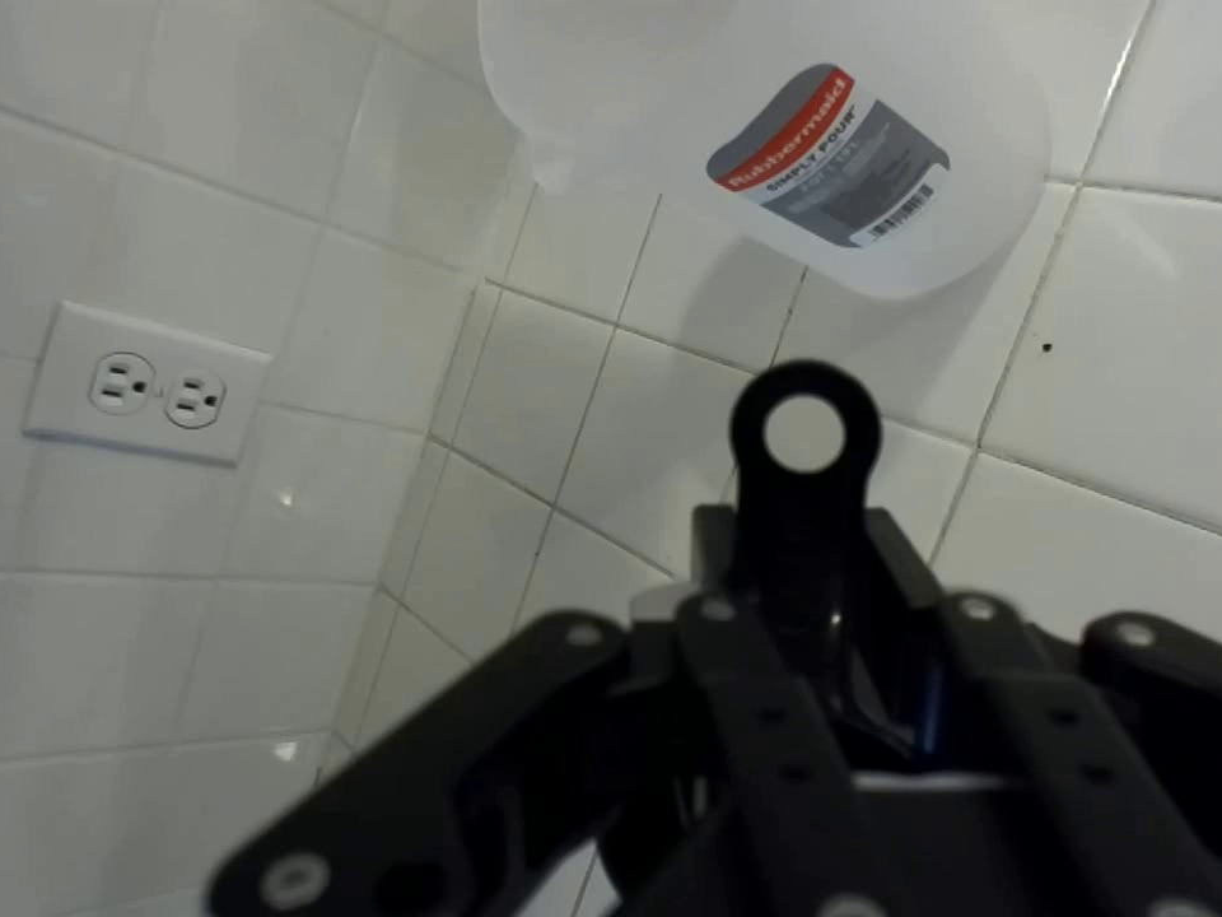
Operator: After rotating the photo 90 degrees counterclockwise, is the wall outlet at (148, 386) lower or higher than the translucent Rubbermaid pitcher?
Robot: lower
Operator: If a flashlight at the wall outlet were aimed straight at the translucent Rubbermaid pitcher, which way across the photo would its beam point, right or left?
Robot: right
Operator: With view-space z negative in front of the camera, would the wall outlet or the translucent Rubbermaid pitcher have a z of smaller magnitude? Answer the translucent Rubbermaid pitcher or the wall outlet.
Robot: the translucent Rubbermaid pitcher
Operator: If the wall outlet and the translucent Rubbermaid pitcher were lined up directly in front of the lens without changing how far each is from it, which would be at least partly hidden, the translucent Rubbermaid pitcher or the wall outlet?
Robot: the wall outlet
